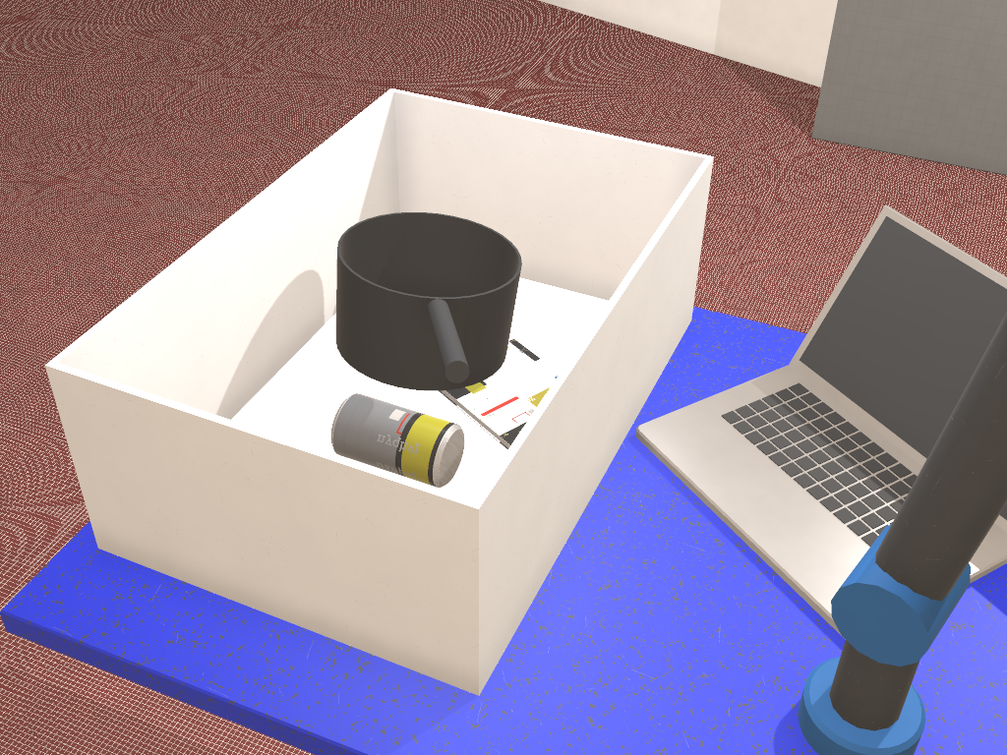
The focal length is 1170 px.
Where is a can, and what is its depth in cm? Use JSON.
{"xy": [397, 439], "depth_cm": 115.3}
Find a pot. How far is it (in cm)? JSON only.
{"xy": [403, 321], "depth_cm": 120.7}
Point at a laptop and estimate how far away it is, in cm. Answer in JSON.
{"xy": [845, 412], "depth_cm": 126.8}
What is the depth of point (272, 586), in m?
1.03
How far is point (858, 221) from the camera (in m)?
2.95
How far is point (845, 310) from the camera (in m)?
1.29
